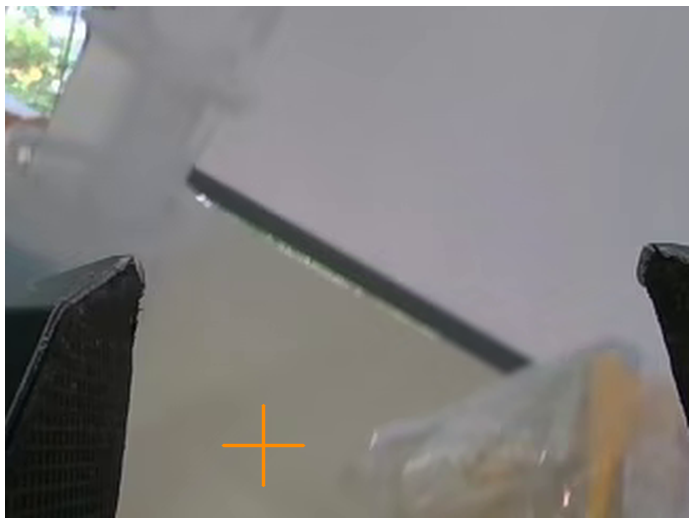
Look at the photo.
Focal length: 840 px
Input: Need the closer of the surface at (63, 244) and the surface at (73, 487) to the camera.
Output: The surface at (73, 487).
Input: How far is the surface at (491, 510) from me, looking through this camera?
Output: Approximately 43.7 cm.
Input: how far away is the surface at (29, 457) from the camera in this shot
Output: Approximately 6.5 cm.
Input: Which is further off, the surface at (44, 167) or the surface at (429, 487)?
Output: The surface at (429, 487).
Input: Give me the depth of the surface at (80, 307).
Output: Approximately 7.9 cm.
